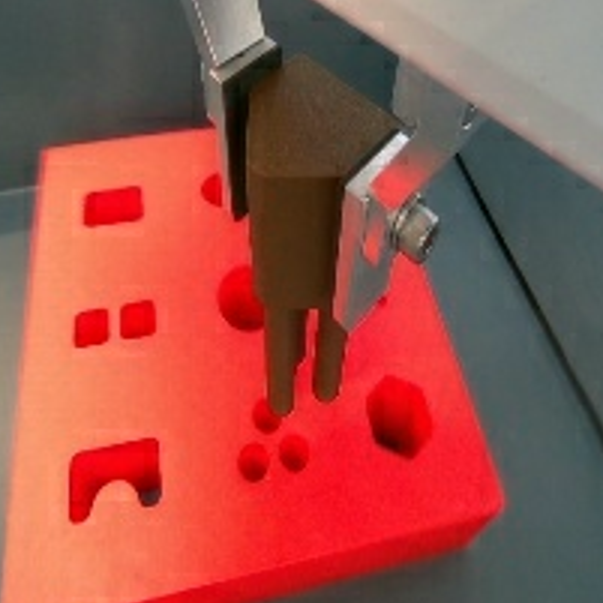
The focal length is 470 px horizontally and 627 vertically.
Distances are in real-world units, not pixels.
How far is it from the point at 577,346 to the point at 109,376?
0.299 m

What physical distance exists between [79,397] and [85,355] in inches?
0.74

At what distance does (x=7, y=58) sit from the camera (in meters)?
0.316

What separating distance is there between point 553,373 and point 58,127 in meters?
0.382

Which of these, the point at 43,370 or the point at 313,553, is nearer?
the point at 313,553

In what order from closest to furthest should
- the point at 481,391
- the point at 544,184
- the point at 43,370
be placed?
1. the point at 43,370
2. the point at 481,391
3. the point at 544,184

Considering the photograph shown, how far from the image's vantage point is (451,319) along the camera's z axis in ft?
1.118

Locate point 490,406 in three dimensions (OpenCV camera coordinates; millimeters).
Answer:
(124, 52, 310)

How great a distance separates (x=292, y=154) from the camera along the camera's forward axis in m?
0.125

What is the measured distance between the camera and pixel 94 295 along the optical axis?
10.15 inches

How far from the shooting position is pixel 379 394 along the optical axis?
25.7 centimetres

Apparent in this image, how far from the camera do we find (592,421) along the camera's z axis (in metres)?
0.312

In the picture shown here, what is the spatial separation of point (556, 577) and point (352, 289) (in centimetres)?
21.6

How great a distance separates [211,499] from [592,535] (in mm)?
224

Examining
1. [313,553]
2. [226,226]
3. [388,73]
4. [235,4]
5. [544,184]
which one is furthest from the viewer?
[388,73]

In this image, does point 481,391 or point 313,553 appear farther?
point 481,391

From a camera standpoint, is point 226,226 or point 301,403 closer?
point 301,403

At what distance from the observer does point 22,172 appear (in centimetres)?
35.3

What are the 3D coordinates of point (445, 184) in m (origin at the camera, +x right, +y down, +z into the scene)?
(0.122, -0.074, 0.408)

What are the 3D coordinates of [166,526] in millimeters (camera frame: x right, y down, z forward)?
(-61, 76, 204)

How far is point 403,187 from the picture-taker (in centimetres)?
11.4

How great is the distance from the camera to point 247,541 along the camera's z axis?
0.205 m

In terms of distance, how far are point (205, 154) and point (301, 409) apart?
0.157 metres
